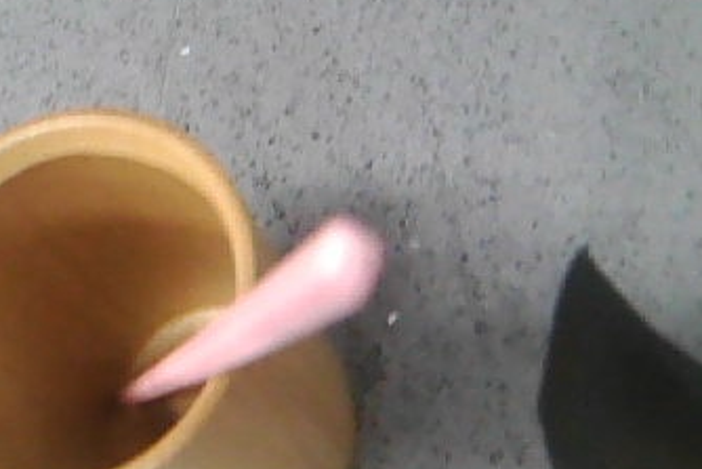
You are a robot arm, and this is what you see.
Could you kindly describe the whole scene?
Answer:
A yellow-brown round container, partly cut off by the left edge, stands on a grey surface with dark speckles. A blurry pink object with a rounded end sticks out of it towards the camera. At the lower right there is a dark, pointed shape, which may be part of the gripper.
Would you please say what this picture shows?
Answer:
It shows a yellow-brown cylindrical holder with a pink stick-like object leaning out of it, on a grey speckled surface.
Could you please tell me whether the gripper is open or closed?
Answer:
I'm afraid I can't tell, as only a dark shape that may be part of the gripper is visible at the right edge.
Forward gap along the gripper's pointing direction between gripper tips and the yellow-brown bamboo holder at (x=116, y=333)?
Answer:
Close to 159 millimetres.
